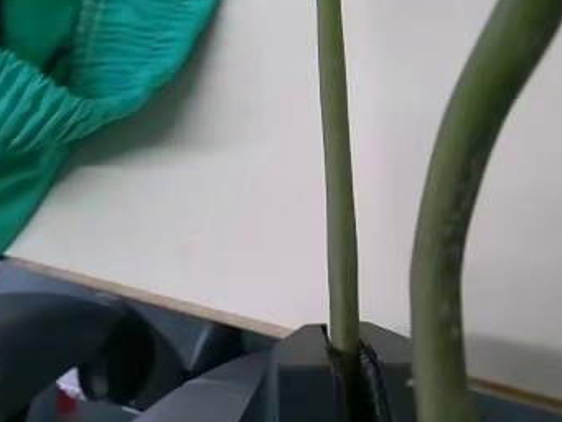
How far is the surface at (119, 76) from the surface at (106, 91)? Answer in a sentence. A straight line from the surface at (119, 76) to the surface at (106, 91) would be 0.5 centimetres long.
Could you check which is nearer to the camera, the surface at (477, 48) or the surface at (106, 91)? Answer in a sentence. Of the surface at (477, 48) and the surface at (106, 91), the one in front from the camera's view is the surface at (477, 48).
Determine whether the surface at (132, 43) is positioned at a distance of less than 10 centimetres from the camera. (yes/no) no
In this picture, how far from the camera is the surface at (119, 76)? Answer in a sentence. The picture puts the surface at (119, 76) at a depth of 16.1 centimetres.
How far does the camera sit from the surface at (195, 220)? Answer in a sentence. The surface at (195, 220) lies at roughly 15.6 centimetres from the camera.
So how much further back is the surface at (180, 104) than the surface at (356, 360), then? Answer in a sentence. The distance from the camera to the surface at (180, 104) exceeds that to the surface at (356, 360) by 8.1 centimetres.
